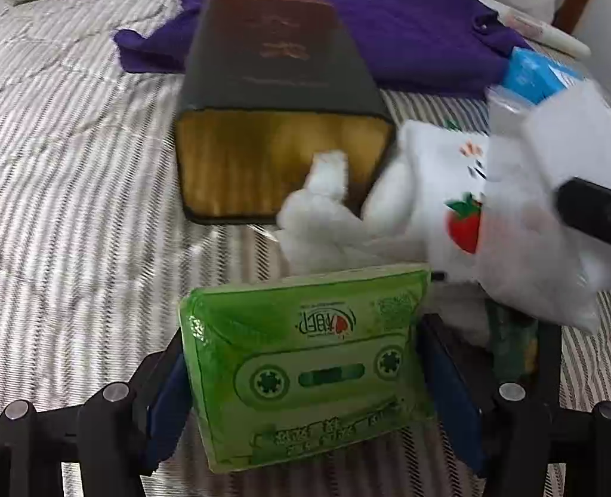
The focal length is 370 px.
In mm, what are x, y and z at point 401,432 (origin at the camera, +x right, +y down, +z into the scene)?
(35, 69, 122)

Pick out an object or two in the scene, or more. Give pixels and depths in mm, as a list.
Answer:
- purple towel (379,13): 312 mm
- white plush toy (409,204): 128 mm
- striped quilted bed (21,228): 137 mm
- dark tin (278,103): 111 mm
- green tissue pack (314,365): 89 mm

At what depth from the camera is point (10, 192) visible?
0.14 m

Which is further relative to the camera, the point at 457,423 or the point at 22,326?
the point at 22,326

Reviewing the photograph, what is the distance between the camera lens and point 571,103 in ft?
0.33

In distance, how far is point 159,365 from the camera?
86mm

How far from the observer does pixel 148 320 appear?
0.425 feet

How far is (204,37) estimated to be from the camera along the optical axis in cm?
13.2

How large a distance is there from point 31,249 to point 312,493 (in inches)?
5.99

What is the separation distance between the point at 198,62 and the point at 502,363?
0.17 m

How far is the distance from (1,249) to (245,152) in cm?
12.7

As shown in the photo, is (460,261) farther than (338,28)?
No

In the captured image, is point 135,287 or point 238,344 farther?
point 135,287

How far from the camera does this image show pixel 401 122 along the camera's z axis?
222mm

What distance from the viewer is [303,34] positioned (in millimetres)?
141

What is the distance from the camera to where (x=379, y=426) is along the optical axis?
3.71 inches

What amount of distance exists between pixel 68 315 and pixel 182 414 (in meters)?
0.07

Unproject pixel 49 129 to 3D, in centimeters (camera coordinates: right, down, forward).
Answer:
(-15.4, -6.8, 17.2)
